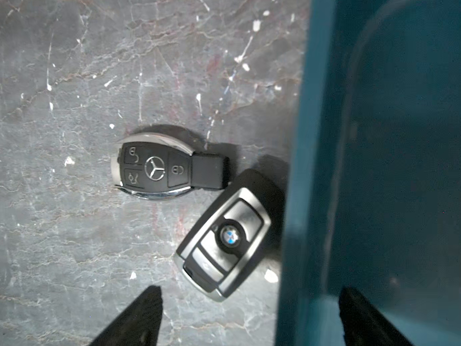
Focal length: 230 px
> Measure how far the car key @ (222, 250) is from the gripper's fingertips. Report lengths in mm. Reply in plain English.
The car key @ (222, 250) sits 28mm from the gripper's fingertips.
